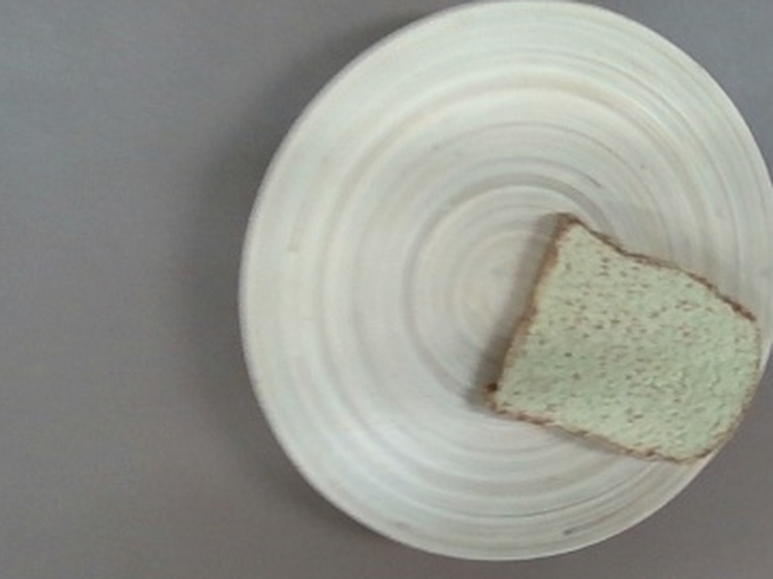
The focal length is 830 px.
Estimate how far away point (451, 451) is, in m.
0.479
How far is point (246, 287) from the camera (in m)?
0.395
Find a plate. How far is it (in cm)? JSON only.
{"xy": [398, 302], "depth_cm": 44.9}
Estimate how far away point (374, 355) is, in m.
0.451
